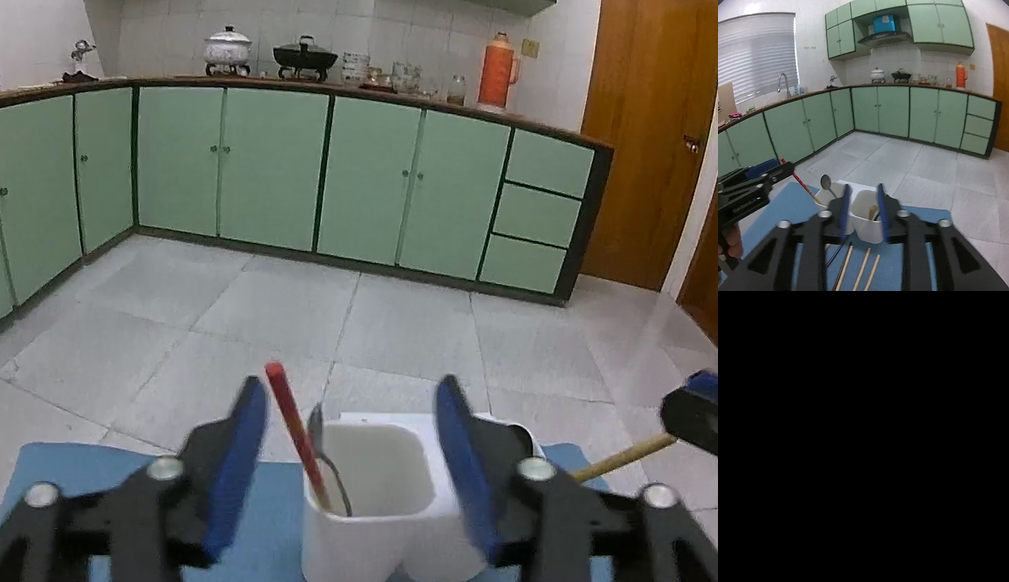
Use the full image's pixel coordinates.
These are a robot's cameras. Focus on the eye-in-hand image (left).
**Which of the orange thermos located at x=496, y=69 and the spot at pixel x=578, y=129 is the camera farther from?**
the spot at pixel x=578, y=129

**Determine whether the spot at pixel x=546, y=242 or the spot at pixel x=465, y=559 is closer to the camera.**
Looks like the spot at pixel x=465, y=559.

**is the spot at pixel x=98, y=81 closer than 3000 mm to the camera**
yes

